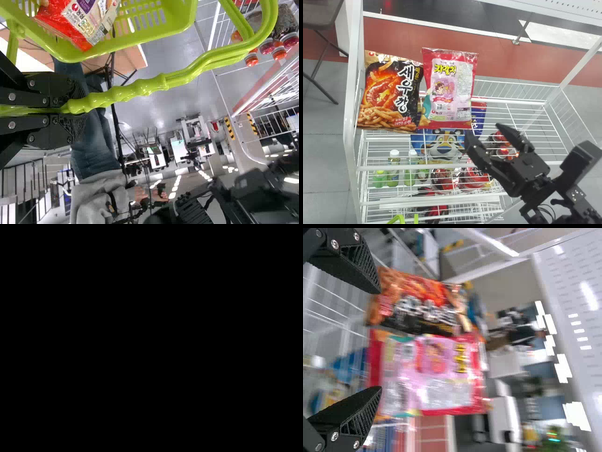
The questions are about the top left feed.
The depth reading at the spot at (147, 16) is 0.331 metres.
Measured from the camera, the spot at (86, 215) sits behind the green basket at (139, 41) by 0.652 metres.
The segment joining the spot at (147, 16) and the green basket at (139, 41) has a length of 0.050 metres.
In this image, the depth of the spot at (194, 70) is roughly 0.158 metres.
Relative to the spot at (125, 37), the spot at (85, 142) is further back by 0.746 metres.
